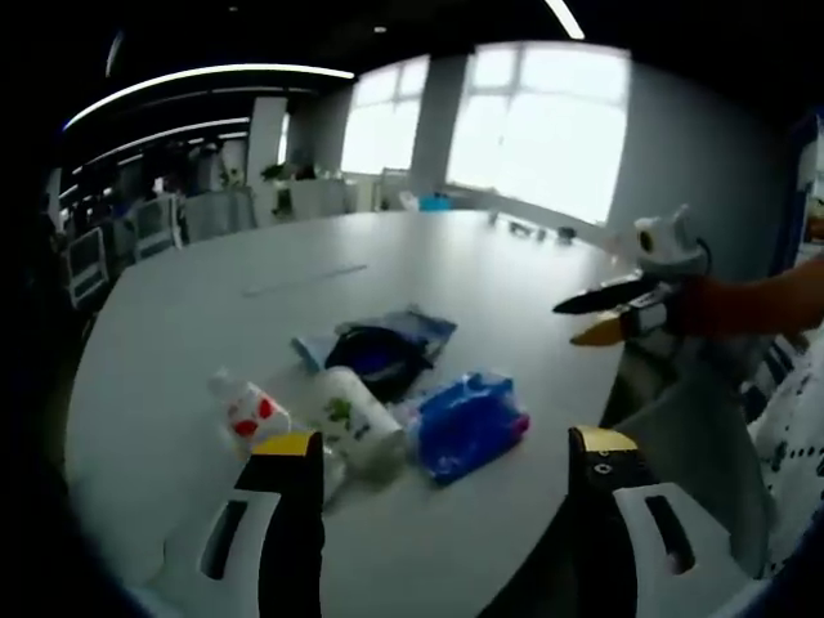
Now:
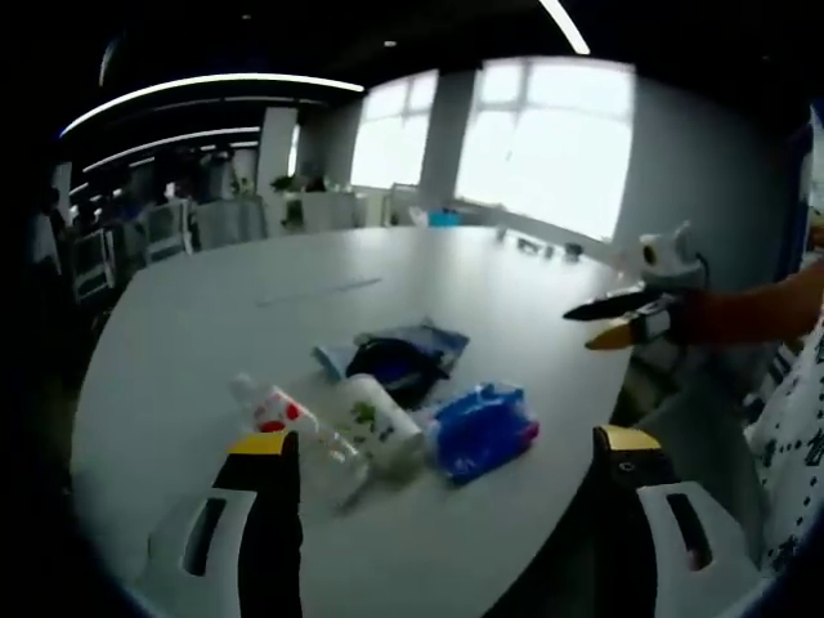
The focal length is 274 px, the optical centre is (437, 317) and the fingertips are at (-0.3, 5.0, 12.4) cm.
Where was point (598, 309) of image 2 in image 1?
[589, 300]
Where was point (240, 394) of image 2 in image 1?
[217, 391]
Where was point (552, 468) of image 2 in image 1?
[544, 463]
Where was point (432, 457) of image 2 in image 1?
[413, 454]
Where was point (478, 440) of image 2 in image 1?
[464, 435]
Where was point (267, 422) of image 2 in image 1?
[240, 422]
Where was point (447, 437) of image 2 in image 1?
[429, 433]
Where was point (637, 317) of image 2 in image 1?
[629, 310]
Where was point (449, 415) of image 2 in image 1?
[434, 407]
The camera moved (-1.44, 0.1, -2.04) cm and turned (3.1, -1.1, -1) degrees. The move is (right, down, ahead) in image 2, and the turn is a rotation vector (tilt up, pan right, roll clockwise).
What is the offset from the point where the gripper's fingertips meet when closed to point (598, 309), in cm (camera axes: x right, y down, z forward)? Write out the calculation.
Same point in image 1: (589, 300)
Lens distortion: too large to triangulate
Depth ≈ 29.4 cm
Right of the camera ≈ 19.7 cm
Down from the camera ≈ -1.0 cm
From the fingertips = (right, down, depth) - fingertips = (19.7, -1.0, 29.4) - (-0.3, 5.0, 12.4) = (20.0, -6.0, 17.0) cm
Between the fingers? no
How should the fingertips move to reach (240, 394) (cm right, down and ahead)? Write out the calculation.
Same point in image 1: (217, 391)
Lens distortion: too large to triangulate
Depth ≈ 22.5 cm
Right of the camera ≈ -20.8 cm
Down from the camera ≈ 8.1 cm
From the fingertips = (right, down, depth) - fingertips = (-20.8, 8.1, 22.5) - (-0.3, 5.0, 12.4) = (-20.5, 3.1, 10.1) cm
Between the fingers? no
